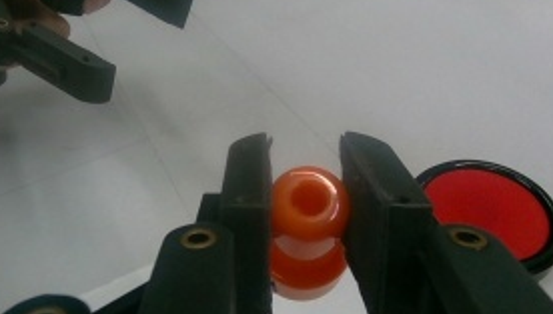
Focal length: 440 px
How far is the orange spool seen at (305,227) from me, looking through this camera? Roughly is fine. 4 inches
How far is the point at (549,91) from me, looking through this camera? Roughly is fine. 11 inches
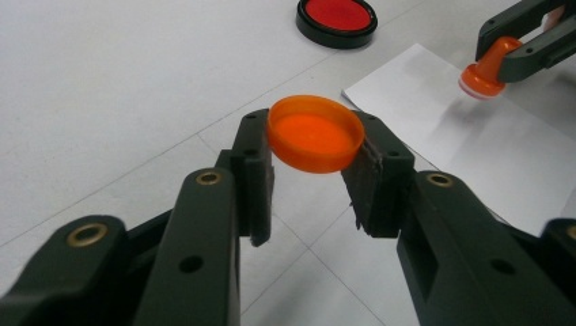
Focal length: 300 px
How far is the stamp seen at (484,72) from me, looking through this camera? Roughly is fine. 7 inches
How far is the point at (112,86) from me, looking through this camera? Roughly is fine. 7 inches
